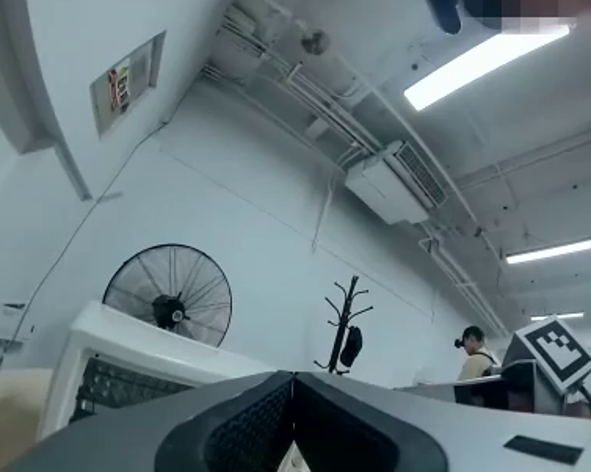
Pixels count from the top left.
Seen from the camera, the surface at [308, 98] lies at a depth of 2.13 m.
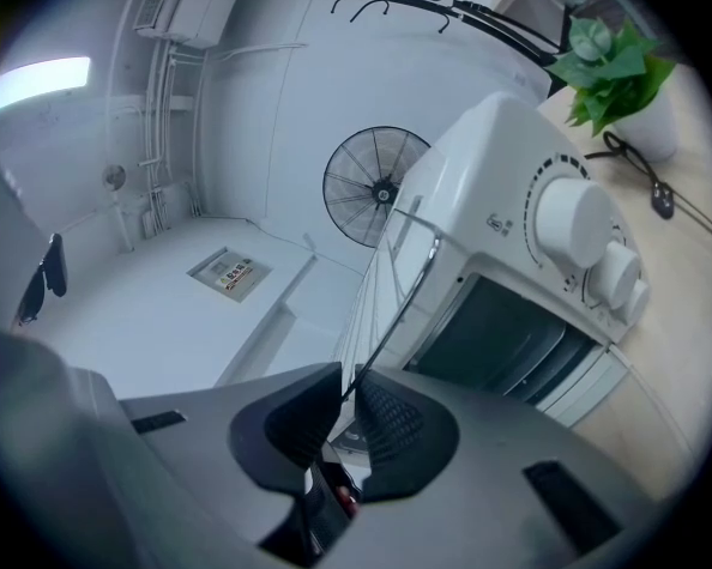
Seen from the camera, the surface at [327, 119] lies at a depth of 1.10 m.
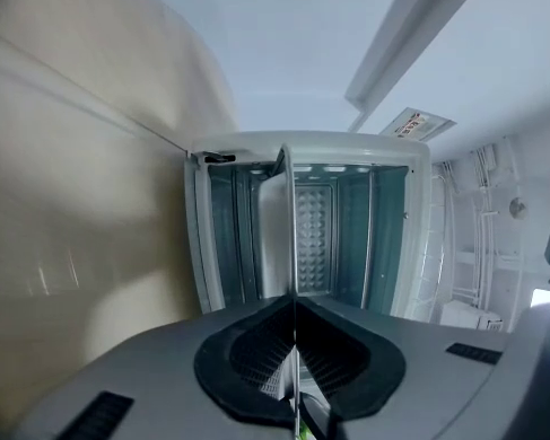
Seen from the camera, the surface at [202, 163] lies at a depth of 0.15 m.
